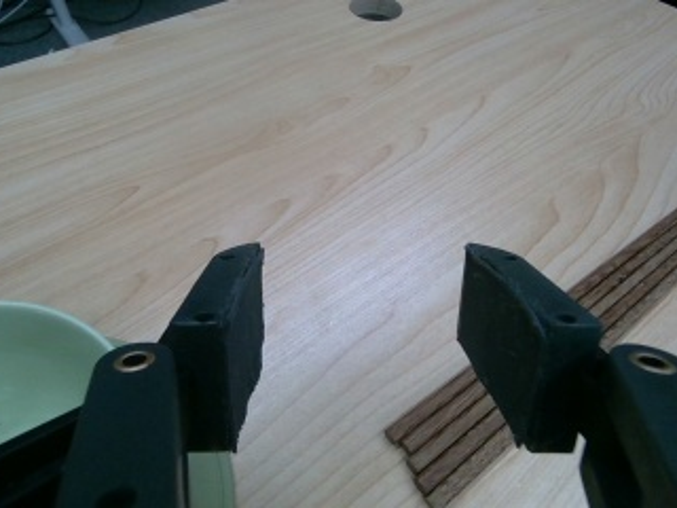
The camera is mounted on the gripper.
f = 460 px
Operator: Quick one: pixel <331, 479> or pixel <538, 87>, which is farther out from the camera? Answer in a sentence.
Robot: Of pixel <538, 87> and pixel <331, 479>, the more remote from the camera is pixel <538, 87>.
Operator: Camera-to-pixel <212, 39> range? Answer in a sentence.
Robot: Looking through the camera, pixel <212, 39> is about 37.4 cm away.
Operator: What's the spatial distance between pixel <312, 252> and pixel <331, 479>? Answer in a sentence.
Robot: Between pixel <312, 252> and pixel <331, 479>, the distance is 11.5 cm.
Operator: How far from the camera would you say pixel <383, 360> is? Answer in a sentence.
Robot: In camera coordinates, pixel <383, 360> has a depth of 21.8 cm.
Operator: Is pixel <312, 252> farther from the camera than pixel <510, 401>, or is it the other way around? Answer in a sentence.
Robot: Between pixel <510, 401> and pixel <312, 252>, the one that lies farther from the camera is pixel <312, 252>.
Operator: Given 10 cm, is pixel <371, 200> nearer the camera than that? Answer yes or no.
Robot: No
